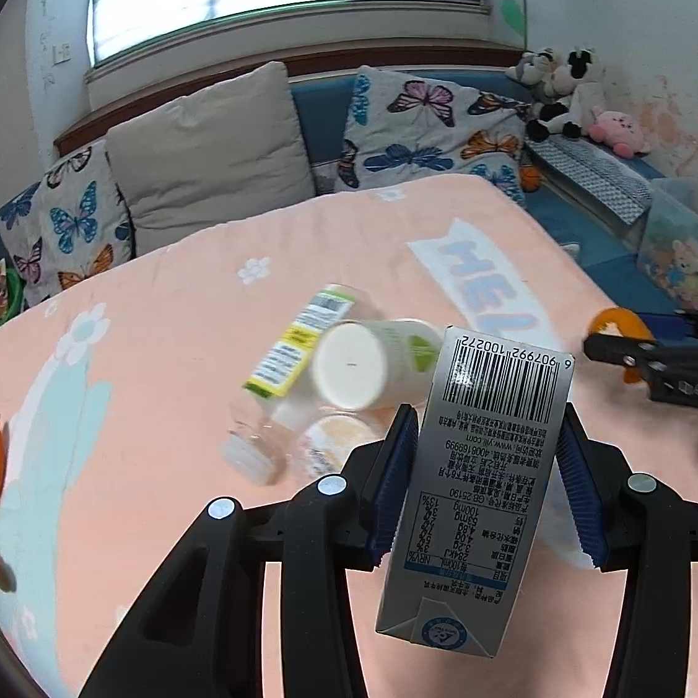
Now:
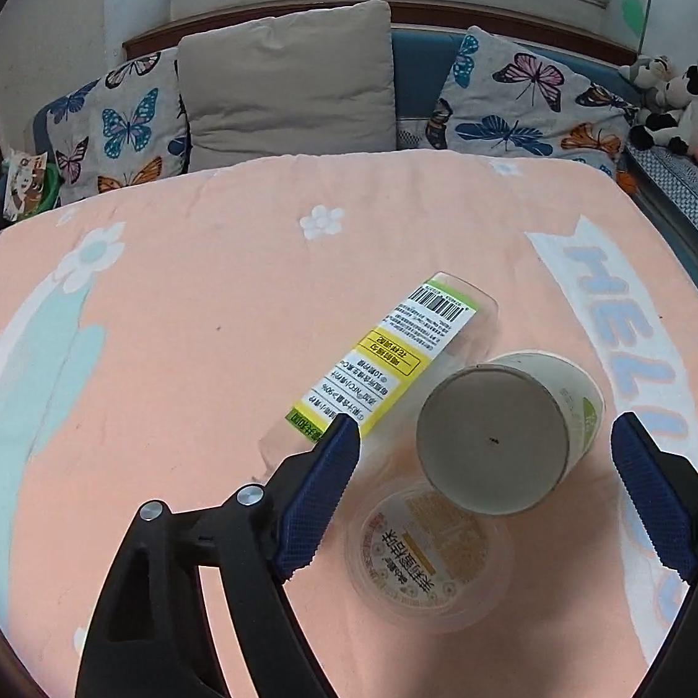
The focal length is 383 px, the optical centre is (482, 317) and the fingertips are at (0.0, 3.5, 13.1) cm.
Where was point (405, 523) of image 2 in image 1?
[322, 440]
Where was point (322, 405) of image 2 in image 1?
[264, 375]
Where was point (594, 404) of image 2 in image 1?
[430, 340]
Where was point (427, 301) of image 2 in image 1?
[322, 303]
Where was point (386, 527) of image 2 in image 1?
[312, 445]
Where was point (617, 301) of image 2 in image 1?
[484, 277]
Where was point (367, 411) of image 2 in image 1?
[290, 372]
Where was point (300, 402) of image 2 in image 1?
[250, 377]
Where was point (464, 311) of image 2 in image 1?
[345, 304]
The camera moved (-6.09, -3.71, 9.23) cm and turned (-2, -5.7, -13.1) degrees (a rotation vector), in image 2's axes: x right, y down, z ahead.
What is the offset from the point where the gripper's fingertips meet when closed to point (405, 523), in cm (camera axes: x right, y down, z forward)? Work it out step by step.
In image 1: (322, 440)
Lens distortion: too large to triangulate
Estimated depth: about 14.0 cm
Right of the camera: about -3.2 cm
Down from the camera: about 8.6 cm
From the fingertips = (right, down, depth) - fingertips = (-3.2, 8.6, 14.0) - (0.0, 3.5, 13.1) = (-3.2, 5.1, 0.9) cm
If I closed now, would that point be between the fingertips? no
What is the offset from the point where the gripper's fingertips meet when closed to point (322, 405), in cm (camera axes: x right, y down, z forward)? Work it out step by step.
In image 1: (264, 375)
Lens distortion: too large to triangulate
Estimated depth: about 14.4 cm
Right of the camera: about -6.5 cm
Down from the camera: about 3.6 cm
From the fingertips = (right, down, depth) - fingertips = (-6.5, 3.6, 14.4) - (0.0, 3.5, 13.1) = (-6.5, 0.1, 1.3) cm
If I closed now, would that point be between the fingertips? no
